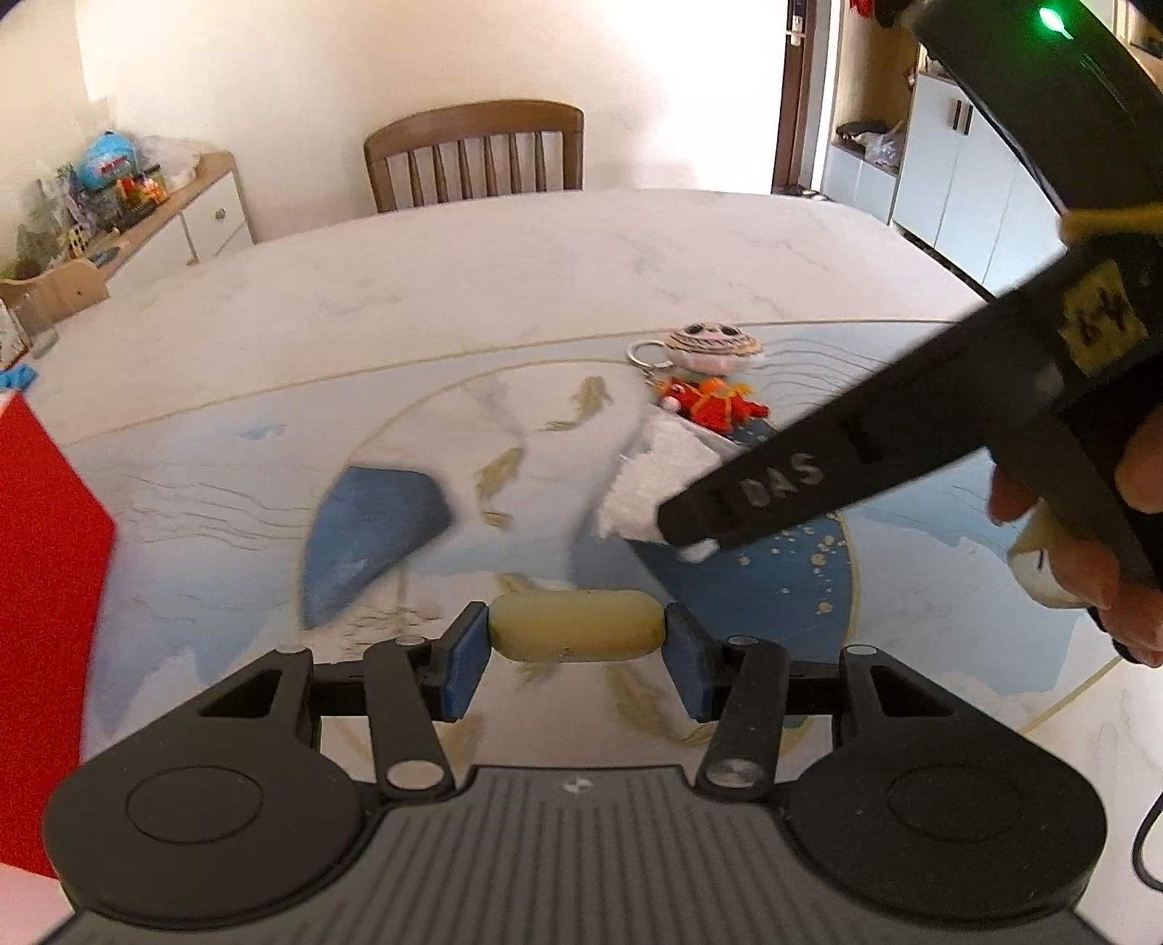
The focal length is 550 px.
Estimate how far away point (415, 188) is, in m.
0.991
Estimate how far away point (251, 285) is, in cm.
42.7
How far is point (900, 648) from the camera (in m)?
0.187
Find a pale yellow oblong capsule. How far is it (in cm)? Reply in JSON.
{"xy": [530, 624], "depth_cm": 13.3}
